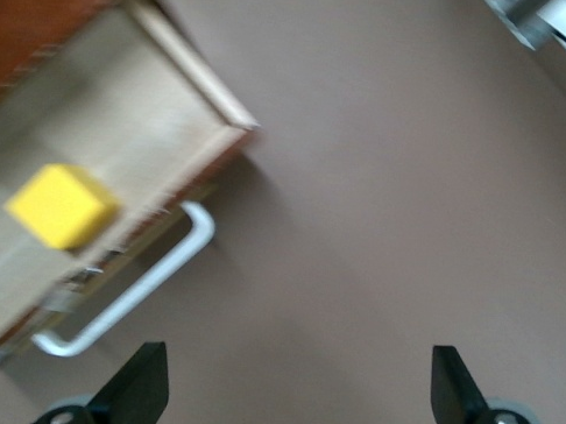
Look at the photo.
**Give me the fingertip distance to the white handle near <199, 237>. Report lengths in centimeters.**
about 23.3 centimeters

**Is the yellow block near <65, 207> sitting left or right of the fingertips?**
left

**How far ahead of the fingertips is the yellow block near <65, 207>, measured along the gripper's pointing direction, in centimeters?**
about 18.1 centimeters

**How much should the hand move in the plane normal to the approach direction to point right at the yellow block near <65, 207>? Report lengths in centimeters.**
left: 19.0 centimeters; up: 2.8 centimeters

